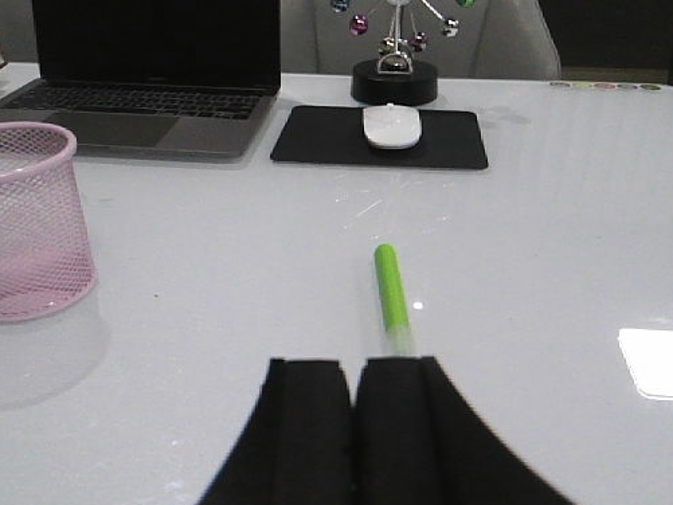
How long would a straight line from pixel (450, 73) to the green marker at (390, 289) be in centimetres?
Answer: 67.7 centimeters.
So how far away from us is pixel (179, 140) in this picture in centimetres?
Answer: 64.7 centimeters.
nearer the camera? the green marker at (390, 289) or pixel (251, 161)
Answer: The green marker at (390, 289).
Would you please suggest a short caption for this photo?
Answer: Gripper above a tidy white desk
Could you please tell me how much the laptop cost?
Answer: The photo can't show its price.
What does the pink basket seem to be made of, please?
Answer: Wire mesh, probably metal
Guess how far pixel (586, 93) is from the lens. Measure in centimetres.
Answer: 81.1 centimeters.
